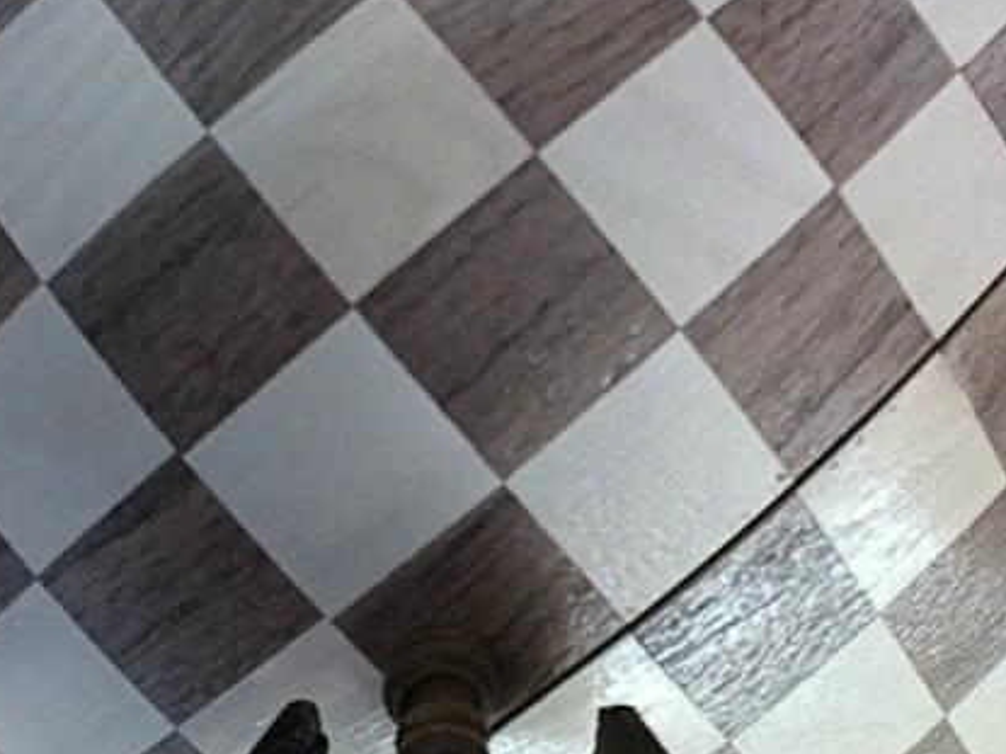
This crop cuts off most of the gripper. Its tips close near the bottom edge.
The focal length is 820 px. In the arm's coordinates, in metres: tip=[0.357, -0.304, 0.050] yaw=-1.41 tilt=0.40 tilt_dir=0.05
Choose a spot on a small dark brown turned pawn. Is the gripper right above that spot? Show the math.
Small dark brown turned pawn: pixel (439, 689)
Going straight down, the gripper lands at: (462, 742)
Error right in the image ≈ -0.003 m
Error up in the image ≈ 0.007 m
Image right, in the arm's axes = (cos(yaw), sin(yaw)) = (cos(-1.41), sin(-1.41)) = (0.160, -0.987)
Image up, in the arm's axes = (-sin(yaw), cos(yaw)) = (0.987, 0.160)
Move = error right * image right + error up * image up = -0.003 * (0.160, -0.987) + 0.007 * (0.987, 0.160) = (0.006, 0.004) m
New position = tip + move = (0.357, -0.304) + (0.006, 0.004) = (0.363, -0.300) m
Length of the move = sqrt(0.006^2 + 0.004^2) = 0.007 m
Lined up (within 0.02 m)? 0.007 < 0.02, so yes
